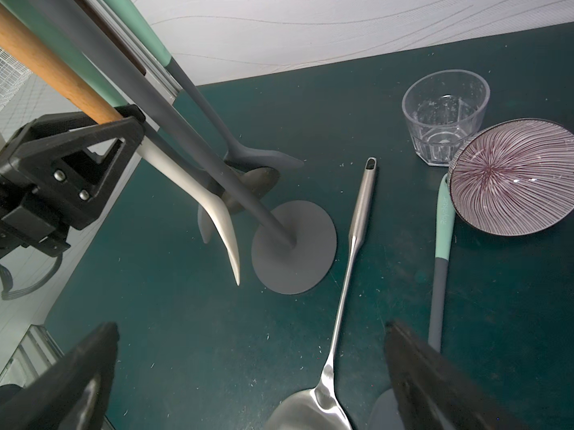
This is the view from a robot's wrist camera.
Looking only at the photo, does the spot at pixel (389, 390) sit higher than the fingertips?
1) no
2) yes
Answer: 1
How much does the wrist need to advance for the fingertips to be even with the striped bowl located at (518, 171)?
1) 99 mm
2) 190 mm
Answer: 2
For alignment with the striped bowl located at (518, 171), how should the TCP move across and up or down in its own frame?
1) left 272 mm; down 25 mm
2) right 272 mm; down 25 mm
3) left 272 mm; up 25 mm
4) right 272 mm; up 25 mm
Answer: 2
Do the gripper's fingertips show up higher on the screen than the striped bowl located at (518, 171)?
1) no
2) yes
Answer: 1
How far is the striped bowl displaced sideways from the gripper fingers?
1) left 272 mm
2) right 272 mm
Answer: 2
